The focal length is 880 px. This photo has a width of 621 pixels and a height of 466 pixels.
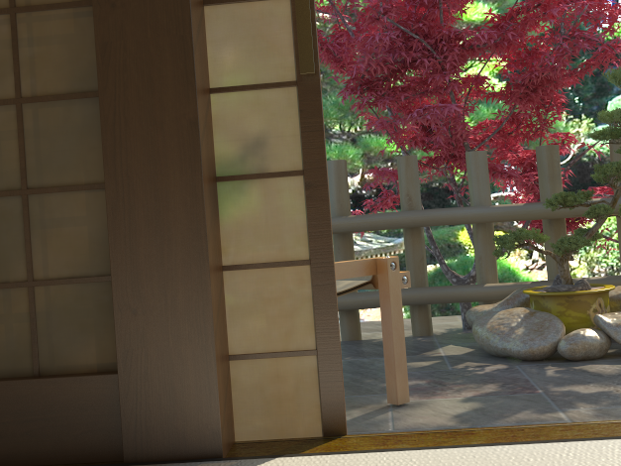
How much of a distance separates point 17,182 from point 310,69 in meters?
0.86

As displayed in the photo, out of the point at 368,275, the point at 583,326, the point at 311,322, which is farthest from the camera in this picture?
the point at 583,326

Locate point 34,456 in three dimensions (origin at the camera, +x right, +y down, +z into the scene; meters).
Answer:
(-0.73, 0.59, 2.36)

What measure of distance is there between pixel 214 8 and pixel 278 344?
0.96 meters

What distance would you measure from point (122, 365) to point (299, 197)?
2.15 feet

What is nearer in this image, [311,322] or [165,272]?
[165,272]

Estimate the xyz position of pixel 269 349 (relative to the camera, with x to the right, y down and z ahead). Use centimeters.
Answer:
(-11, 32, 246)

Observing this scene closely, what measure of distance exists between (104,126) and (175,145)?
0.20 m

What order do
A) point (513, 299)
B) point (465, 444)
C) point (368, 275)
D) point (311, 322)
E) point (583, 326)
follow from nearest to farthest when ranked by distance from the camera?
point (465, 444) → point (311, 322) → point (368, 275) → point (583, 326) → point (513, 299)

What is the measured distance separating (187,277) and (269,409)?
47 centimetres

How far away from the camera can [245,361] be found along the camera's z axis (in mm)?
2470

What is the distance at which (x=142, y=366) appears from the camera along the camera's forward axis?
2284 mm

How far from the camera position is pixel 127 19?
89.3 inches

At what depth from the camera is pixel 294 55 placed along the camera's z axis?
8.02ft

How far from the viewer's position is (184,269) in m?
2.27

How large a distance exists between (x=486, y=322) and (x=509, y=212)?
875mm

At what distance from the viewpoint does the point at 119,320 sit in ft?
7.50

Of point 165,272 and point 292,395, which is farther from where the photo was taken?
point 292,395

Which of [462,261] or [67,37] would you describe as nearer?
[67,37]

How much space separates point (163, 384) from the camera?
228 cm

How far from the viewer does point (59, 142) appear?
2.38 metres

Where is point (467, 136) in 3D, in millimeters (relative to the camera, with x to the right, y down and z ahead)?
(979, -601, 5446)

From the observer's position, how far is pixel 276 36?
2.44 meters
